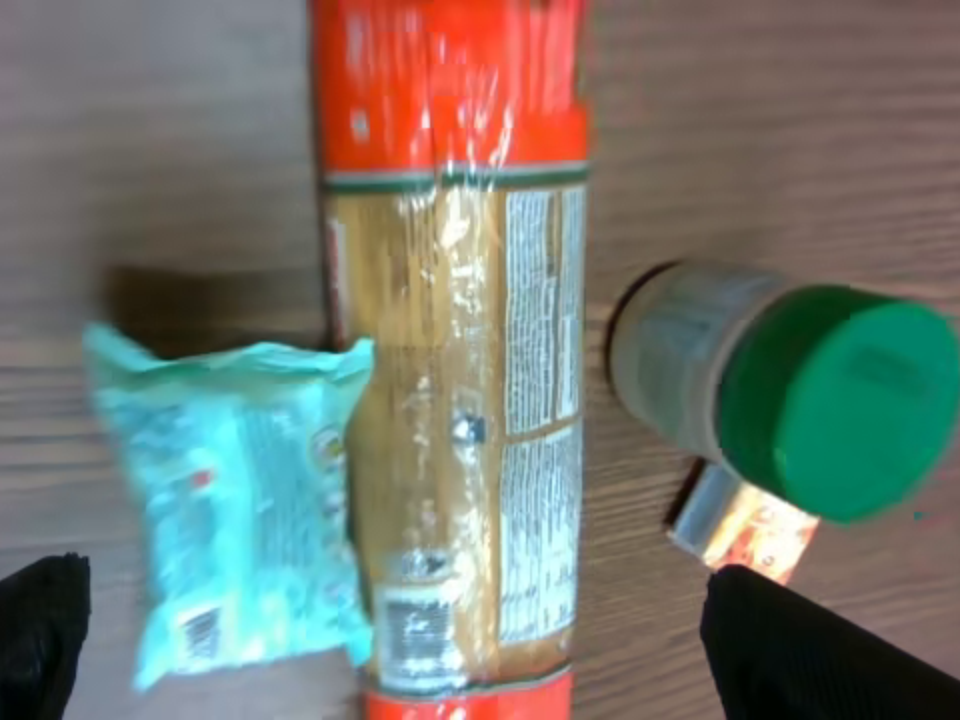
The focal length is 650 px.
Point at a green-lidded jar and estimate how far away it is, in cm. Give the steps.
Location: (795, 379)
Edges: (762, 486), (806, 287)
Span in the image = √((806 − 762)² + (486 − 287)²) = 204 px
Real span ≈ 5.8 cm
Distance = focal length × real span ÷ span in the image = 650 × 5.8 ÷ 204 = 18.5 cm
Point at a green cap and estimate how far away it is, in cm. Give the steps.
Location: (845, 377)
Edges: (789, 501), (890, 298)
Span in the image = √((890 − 789)² + (501 − 298)²) = 227 px
Real span ≈ 6.1 cm
Distance = focal length × real span ÷ span in the image = 650 × 6.1 ÷ 227 = 17.5 cm
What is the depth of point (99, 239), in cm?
18.9
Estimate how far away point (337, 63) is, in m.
0.172
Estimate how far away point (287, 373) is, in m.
0.185
